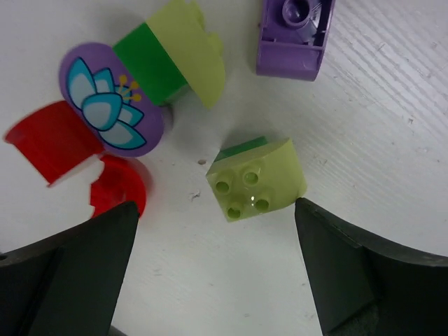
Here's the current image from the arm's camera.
> gripper pushed 1.3 inches where it points... still short of the purple brick at x=294, y=35?
[1] Yes
[2] No
1
> Given the gripper's current pointing direction, how far ahead of the fingertips is the yellow-green brick at x=255, y=179?
0.3 inches
> Whether the purple brick at x=294, y=35 is to the gripper's right.
[1] No
[2] Yes
2
> Verify: TCP axis passes within 0.4 inches of the yellow-green brick at x=255, y=179.
[1] No
[2] Yes
1
